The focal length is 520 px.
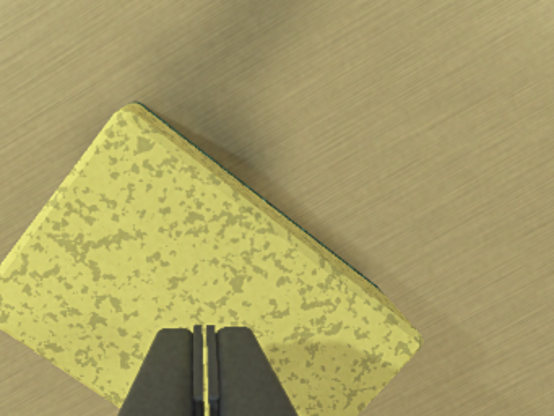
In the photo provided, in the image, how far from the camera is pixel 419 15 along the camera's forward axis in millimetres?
157

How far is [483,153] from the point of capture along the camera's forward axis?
0.17m

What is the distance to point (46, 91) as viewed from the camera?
143 millimetres

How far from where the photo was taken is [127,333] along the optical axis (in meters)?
0.13

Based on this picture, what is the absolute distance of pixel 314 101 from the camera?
15.8 cm

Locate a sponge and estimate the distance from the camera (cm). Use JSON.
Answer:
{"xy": [184, 268], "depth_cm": 12.9}

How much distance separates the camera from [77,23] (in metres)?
0.14

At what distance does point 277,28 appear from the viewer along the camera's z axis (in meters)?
0.15
